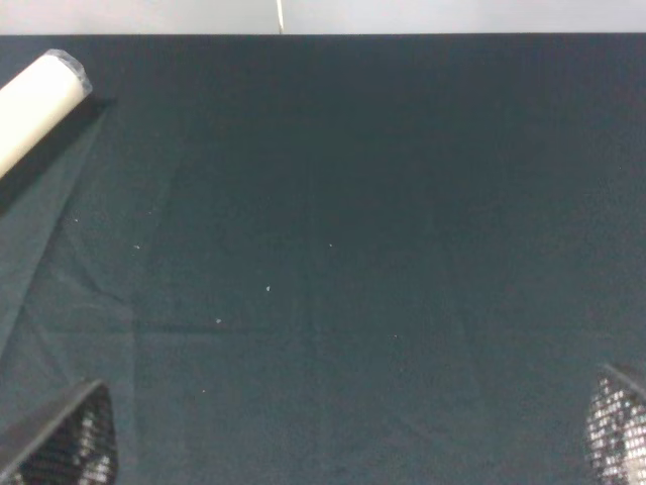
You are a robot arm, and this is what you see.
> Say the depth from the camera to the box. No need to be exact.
box not found
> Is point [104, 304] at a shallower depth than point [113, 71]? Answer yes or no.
yes
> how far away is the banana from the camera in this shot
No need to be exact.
no banana visible
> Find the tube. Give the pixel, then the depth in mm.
[36, 111], 547 millimeters
